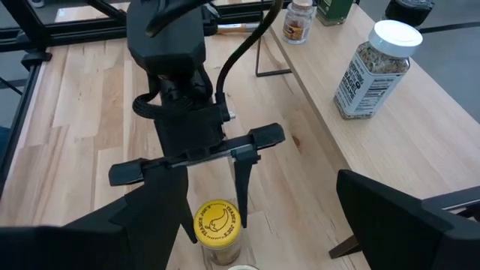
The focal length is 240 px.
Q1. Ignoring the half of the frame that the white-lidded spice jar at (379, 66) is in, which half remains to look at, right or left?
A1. left

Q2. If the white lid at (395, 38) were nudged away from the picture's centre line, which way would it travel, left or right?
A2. right

